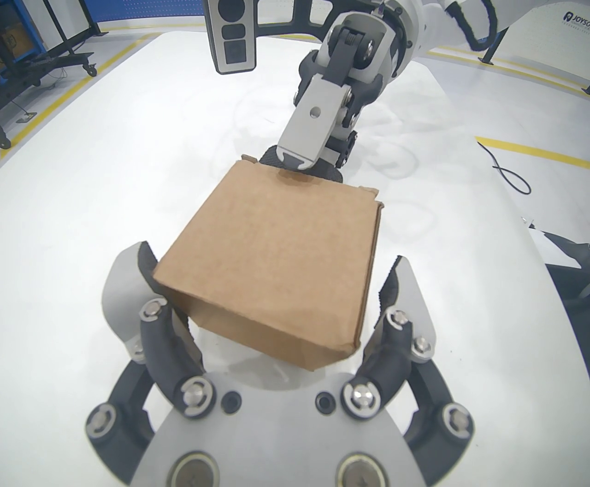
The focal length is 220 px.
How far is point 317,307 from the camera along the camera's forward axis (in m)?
0.084

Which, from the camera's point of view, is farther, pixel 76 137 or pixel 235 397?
pixel 76 137

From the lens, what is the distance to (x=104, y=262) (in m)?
0.173

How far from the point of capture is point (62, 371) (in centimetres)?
13.1

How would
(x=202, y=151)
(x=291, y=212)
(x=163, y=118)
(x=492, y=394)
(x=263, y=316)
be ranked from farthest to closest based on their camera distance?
(x=163, y=118) > (x=202, y=151) > (x=492, y=394) > (x=291, y=212) > (x=263, y=316)

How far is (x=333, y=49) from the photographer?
0.407 ft

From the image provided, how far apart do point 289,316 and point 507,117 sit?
8.331 feet

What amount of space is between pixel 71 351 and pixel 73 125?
0.290 m

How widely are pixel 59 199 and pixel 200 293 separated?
22.9cm

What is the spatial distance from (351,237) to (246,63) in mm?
174

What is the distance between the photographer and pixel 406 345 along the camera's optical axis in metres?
0.072

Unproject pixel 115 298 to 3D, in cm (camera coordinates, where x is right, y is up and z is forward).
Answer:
(-6.1, -1.9, 7.9)

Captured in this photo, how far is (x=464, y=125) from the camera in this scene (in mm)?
328

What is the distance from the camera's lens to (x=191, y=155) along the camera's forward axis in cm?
24.5

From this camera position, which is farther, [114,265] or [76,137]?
[76,137]

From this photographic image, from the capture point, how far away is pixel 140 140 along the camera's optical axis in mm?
254

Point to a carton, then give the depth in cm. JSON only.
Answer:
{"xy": [277, 258], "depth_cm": 9.4}

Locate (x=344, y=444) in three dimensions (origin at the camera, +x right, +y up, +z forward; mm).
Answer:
(15, -46, 49)
